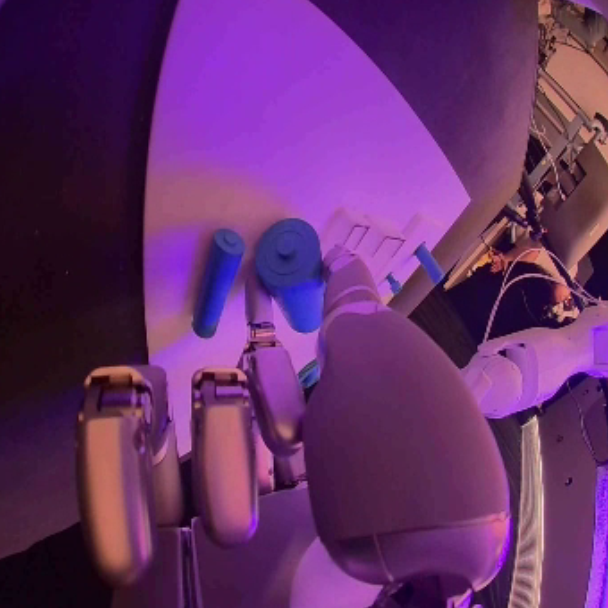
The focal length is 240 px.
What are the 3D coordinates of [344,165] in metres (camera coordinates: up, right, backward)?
(0.059, 0.021, -0.121)

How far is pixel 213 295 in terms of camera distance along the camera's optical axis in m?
0.106

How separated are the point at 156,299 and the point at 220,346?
7.1 cm

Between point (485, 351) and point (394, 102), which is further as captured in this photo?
point (485, 351)

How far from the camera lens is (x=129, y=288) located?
9.3 centimetres

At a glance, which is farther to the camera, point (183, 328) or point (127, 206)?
point (183, 328)

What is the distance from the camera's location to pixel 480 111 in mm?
154

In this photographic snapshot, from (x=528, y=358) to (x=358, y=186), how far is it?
38.4 cm

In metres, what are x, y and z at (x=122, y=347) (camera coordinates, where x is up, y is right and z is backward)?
(-0.016, -0.098, -0.109)

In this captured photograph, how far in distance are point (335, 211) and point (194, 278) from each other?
8.6 centimetres

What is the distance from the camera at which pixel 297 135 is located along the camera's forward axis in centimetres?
9.4

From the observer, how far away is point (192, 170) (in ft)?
0.254

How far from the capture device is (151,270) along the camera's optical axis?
0.302 ft

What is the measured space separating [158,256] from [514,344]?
1.563 feet

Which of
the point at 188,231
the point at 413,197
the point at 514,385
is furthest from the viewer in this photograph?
the point at 514,385

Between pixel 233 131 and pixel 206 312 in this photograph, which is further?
pixel 206 312

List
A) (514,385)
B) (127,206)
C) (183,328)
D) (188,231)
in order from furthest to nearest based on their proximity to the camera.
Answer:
1. (514,385)
2. (183,328)
3. (188,231)
4. (127,206)

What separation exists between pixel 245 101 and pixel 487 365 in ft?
1.376

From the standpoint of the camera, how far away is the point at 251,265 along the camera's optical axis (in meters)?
0.128

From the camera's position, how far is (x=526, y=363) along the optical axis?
0.940 feet

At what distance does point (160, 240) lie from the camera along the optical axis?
86 mm

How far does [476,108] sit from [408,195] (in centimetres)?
9.0

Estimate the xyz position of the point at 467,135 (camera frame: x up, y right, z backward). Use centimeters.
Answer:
(12.7, 14.3, -17.0)
